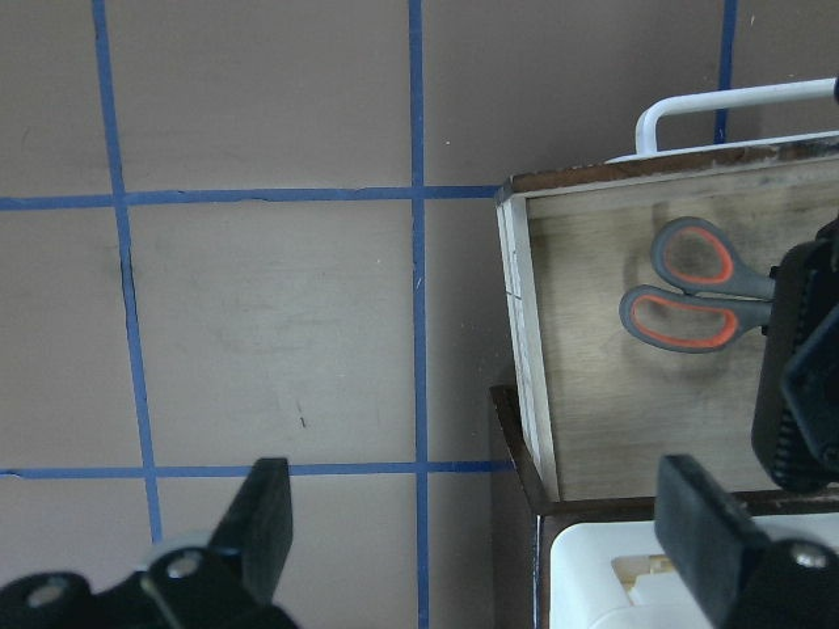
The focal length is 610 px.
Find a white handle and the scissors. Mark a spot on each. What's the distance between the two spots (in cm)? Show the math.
White handle: pixel (802, 91), depth ~ 34.4 cm
Scissors: pixel (732, 278), depth ~ 38.2 cm
Offset across the image ~ 10.6 cm
Depth offset = 38.2 - 34.4 = 3.8 cm
Total distance = sqrt(offset across the image**2 + depth offset**2) = sqrt(10.6**2 + 3.8**2) = 11.3 cm
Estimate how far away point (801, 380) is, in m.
0.208
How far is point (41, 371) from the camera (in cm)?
52.1
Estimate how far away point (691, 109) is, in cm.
34.6
